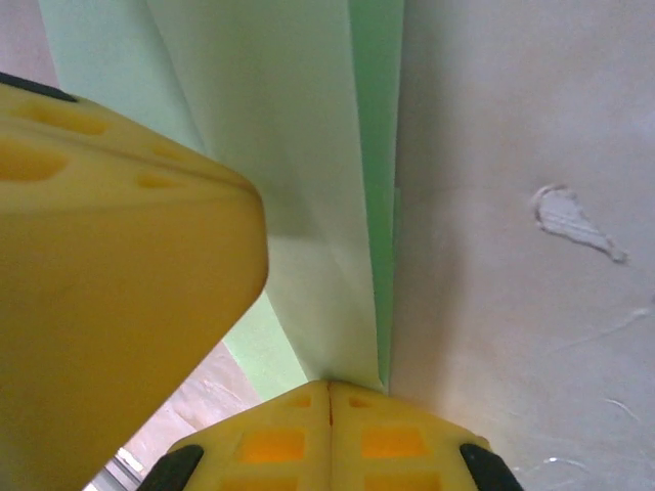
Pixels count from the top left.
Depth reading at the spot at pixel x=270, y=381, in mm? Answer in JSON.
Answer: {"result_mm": 106}
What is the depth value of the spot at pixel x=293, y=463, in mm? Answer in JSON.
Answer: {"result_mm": 59}
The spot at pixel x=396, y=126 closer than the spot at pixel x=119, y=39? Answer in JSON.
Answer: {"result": true}
